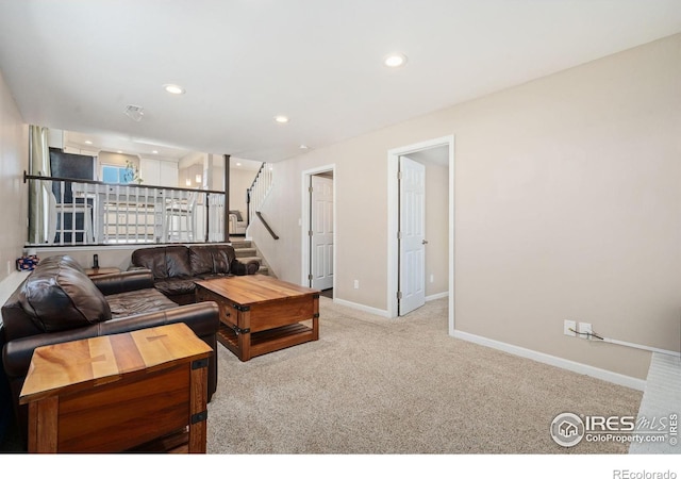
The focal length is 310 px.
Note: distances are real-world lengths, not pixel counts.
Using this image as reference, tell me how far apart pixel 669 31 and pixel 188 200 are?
5561 mm

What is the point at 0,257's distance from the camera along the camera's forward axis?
102 inches

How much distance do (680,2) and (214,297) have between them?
3889 mm

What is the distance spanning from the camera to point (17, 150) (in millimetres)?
3285

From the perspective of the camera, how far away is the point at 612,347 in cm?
224

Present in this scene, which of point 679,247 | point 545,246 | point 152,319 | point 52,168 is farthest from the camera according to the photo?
point 52,168

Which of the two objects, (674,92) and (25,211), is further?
(25,211)

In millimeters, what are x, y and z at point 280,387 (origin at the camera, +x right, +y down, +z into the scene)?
(-410, 1012, 2113)

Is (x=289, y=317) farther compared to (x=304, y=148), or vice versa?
(x=304, y=148)

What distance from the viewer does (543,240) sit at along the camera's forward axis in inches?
101

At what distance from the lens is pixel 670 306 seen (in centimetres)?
201

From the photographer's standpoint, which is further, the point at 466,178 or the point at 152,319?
the point at 466,178

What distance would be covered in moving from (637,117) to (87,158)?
21.5ft

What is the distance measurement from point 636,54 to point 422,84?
143cm

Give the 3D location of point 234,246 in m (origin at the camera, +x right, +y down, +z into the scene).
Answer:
(-2.07, 0.14, 6.07)

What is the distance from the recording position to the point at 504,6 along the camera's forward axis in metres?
1.77

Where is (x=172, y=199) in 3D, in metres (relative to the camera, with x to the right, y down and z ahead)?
(-2.66, -0.63, 4.93)

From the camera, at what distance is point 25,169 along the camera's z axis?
12.2 feet

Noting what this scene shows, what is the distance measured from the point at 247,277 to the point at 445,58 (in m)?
3.03

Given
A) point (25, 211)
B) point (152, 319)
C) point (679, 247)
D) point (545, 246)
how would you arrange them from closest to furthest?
point (152, 319)
point (679, 247)
point (545, 246)
point (25, 211)

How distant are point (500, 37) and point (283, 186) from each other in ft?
13.7

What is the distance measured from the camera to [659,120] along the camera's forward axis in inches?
80.5

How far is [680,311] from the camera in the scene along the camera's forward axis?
1975 millimetres
